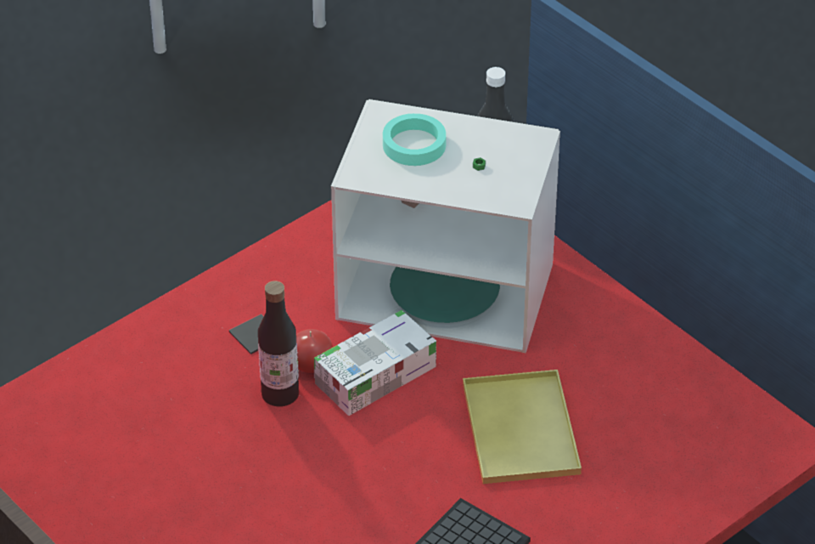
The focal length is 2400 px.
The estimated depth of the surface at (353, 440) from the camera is 12 ft.
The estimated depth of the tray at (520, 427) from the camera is 12 ft.
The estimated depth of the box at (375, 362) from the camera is 12 ft.
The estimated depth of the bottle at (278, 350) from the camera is 12 ft.
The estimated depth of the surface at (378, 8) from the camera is 19 ft.
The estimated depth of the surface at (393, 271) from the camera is 13 ft.
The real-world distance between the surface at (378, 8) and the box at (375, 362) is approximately 7 ft.
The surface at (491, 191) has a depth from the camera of 12 ft.
